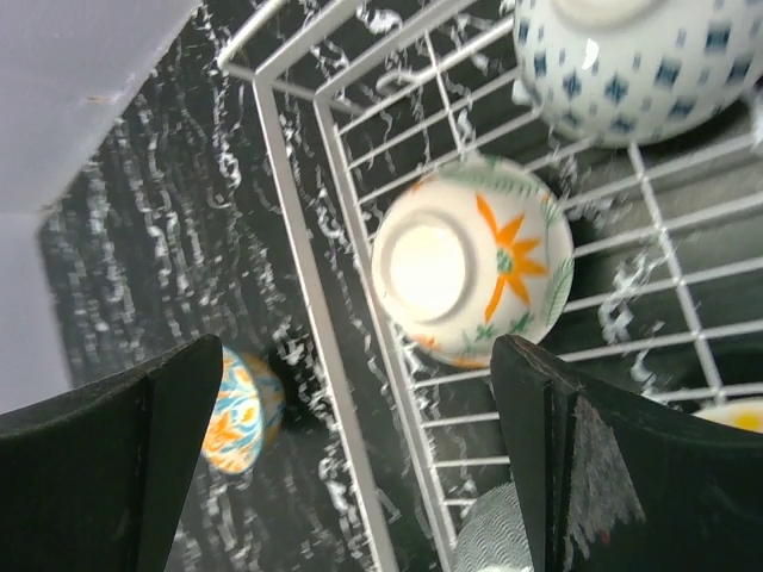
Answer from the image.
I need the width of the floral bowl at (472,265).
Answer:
The real width of the floral bowl at (472,265) is roughly 106 mm.
